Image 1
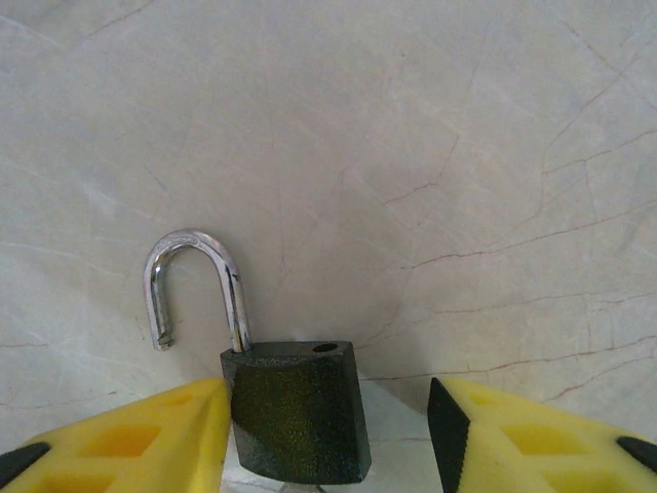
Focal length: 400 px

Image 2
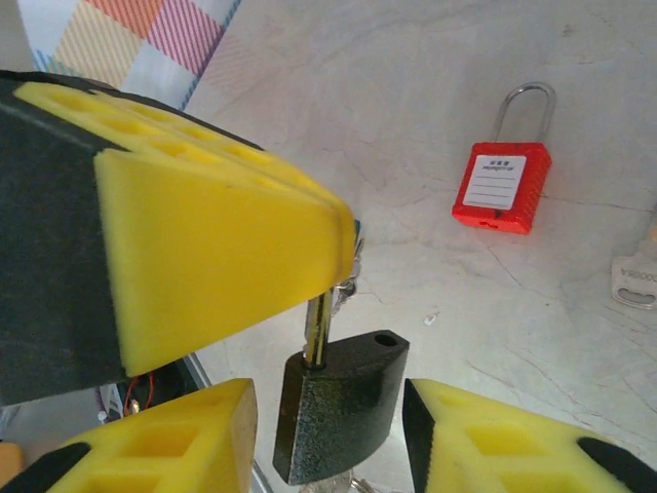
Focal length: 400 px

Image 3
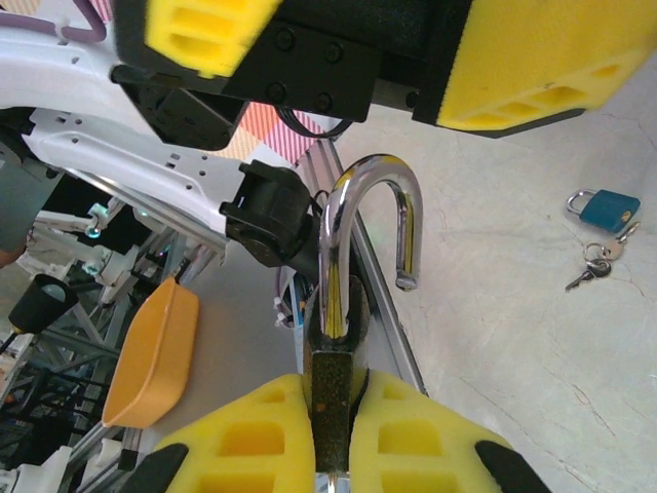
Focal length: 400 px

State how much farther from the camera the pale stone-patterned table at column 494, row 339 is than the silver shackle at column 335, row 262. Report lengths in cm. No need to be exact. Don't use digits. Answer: Twenty-two centimetres
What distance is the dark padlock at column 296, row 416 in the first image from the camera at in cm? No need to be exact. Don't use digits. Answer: Nine centimetres
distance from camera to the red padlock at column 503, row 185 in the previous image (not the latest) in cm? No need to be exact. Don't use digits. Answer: Twenty-one centimetres
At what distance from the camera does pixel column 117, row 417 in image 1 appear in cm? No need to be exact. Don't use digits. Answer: Seven centimetres
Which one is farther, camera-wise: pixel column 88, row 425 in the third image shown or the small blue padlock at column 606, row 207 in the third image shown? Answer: Pixel column 88, row 425 in the third image shown
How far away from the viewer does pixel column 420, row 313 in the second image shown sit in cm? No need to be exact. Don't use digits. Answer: Twenty-four centimetres
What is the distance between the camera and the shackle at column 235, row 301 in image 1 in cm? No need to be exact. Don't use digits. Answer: Ten centimetres
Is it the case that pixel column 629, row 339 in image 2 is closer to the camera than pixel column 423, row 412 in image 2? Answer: Nope
